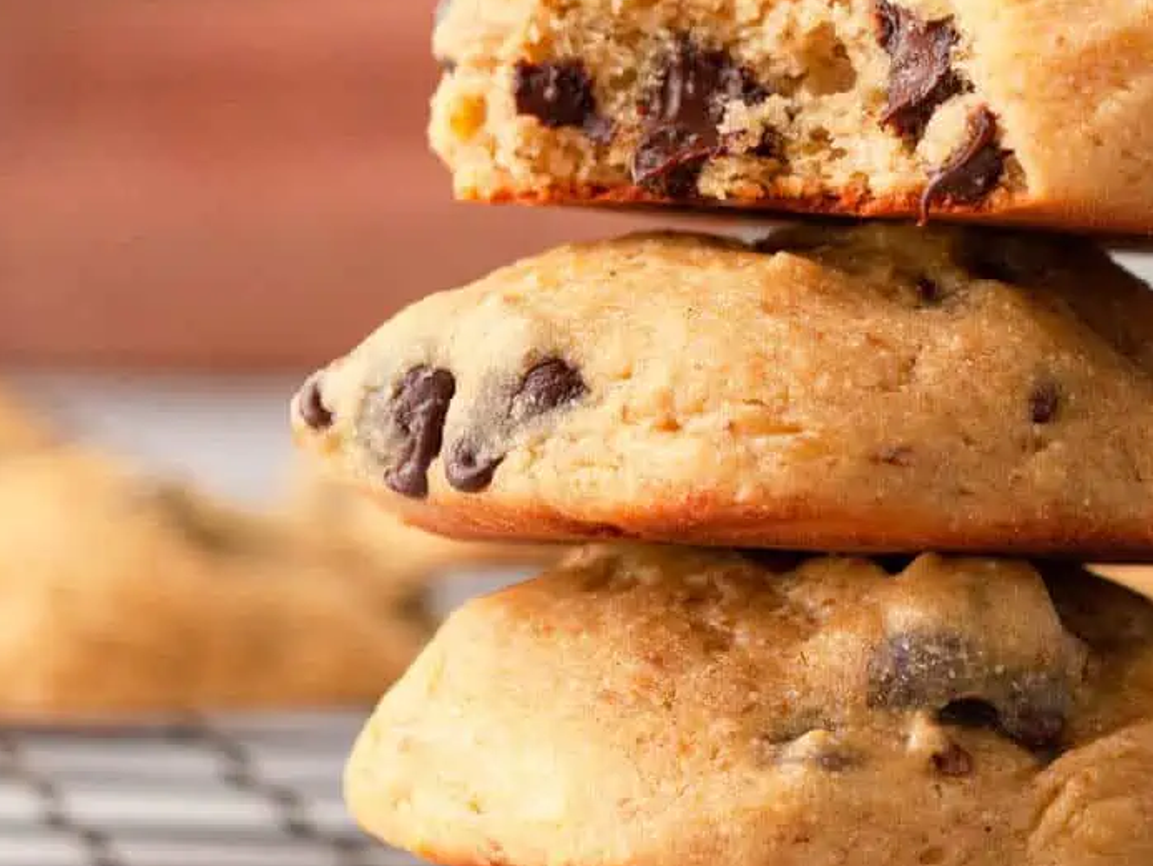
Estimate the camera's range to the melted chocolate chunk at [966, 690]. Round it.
23 centimeters
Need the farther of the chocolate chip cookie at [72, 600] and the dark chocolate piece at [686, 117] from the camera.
the chocolate chip cookie
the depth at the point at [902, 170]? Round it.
22 centimeters
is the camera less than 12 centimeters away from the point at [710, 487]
no
